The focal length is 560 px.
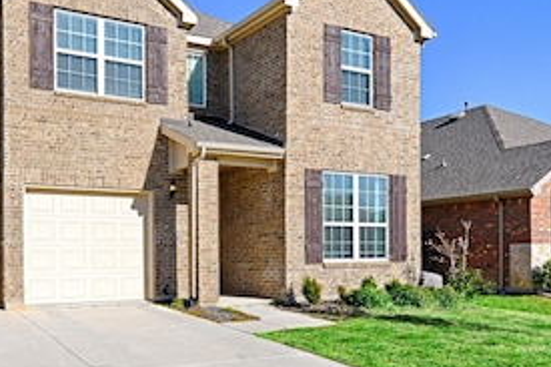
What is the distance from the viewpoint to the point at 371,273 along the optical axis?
45.7 feet

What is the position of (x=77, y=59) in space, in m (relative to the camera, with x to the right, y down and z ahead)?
(-4.17, -2.60, 11.30)

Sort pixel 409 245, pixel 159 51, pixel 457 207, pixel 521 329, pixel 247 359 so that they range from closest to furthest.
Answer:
pixel 247 359
pixel 521 329
pixel 159 51
pixel 409 245
pixel 457 207

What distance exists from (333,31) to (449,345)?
806cm

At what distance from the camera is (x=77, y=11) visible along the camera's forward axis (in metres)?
11.3

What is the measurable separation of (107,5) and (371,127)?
6.84 metres

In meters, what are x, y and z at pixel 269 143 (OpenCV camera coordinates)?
(-0.22, -0.87, 12.77)

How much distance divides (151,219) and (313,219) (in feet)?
12.2

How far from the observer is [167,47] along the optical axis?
41.0 feet

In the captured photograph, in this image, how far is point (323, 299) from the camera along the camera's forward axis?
13.0m

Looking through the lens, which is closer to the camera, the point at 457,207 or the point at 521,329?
the point at 521,329

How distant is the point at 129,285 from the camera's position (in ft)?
37.8

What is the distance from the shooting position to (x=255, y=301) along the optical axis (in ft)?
41.1

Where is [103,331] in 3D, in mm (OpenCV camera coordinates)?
(-2682, 2306, 8204)

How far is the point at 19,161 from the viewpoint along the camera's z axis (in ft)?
33.8

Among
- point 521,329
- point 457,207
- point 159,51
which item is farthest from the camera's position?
point 457,207

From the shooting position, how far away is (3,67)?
10.3 metres

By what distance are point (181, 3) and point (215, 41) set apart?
207 centimetres

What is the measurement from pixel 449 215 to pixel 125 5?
39.6ft

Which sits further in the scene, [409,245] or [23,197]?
[409,245]

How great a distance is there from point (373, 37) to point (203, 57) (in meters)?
4.21

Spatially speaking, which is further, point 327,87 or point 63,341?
point 327,87

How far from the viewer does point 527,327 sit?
408 inches
